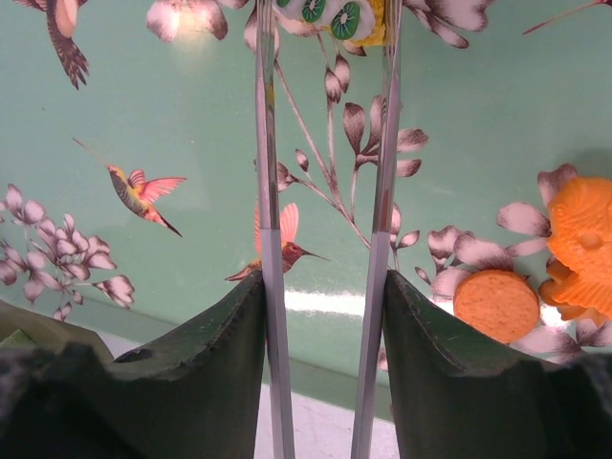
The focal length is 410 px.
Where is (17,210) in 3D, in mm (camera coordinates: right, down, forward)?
(-200, -13, 294)

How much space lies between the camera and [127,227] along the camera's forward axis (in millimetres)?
268

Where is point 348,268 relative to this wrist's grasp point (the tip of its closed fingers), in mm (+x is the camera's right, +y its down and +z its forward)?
(17, 4, 81)

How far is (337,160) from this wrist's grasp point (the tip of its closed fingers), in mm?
78

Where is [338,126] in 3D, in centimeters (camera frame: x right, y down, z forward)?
(1.6, -4.9, 19.8)

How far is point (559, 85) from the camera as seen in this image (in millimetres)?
163

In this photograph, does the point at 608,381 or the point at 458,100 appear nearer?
the point at 608,381

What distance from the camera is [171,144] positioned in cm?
23.1

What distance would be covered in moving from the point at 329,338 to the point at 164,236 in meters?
0.121

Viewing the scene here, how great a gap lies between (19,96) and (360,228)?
0.216 meters

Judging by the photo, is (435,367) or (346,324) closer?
(435,367)

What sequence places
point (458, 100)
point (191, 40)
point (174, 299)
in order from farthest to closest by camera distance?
point (174, 299)
point (191, 40)
point (458, 100)

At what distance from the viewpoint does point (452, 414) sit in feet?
0.201

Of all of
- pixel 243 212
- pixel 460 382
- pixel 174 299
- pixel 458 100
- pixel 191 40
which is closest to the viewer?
pixel 460 382

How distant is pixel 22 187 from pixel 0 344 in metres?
0.146

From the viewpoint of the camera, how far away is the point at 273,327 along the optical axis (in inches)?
5.12

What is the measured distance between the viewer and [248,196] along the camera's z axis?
0.756 feet

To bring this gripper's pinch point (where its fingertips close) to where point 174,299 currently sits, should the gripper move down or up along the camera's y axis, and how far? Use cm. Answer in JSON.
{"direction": "down", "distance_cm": 3.0}

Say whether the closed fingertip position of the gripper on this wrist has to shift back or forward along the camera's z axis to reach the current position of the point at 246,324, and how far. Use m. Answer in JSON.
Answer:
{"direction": "back", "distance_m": 0.041}

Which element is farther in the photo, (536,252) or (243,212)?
(243,212)

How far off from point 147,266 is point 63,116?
10.3cm

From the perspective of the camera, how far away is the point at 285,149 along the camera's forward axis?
0.694 feet

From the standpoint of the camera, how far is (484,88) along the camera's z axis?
0.172 metres

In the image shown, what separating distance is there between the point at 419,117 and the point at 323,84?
1.85 inches

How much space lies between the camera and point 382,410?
0.834ft

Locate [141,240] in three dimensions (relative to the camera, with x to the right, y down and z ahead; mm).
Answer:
(-106, 7, 270)

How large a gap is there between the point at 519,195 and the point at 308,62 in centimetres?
11.6
